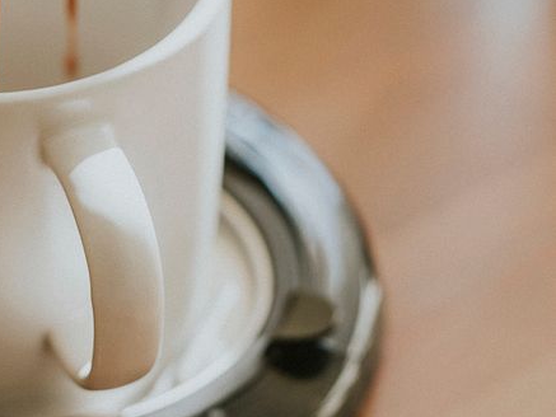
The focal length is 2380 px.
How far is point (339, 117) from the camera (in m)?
0.530
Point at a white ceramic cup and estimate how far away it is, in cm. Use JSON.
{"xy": [28, 167], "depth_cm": 41.0}
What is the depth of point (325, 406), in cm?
44.8
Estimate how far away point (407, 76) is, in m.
0.543
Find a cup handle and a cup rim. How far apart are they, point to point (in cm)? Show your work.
Cup handle: at (110, 254), depth ≈ 39.9 cm
Cup rim: at (1, 98), depth ≈ 40.3 cm
Offset in the image plane ≈ 3.2 cm
Depth offset = 40.3 - 39.9 = 0.4 cm
Straight-line distance = sqrt(offset in the image plane^2 + depth offset^2) = sqrt(3.2^2 + 0.4^2) = 3.2 cm
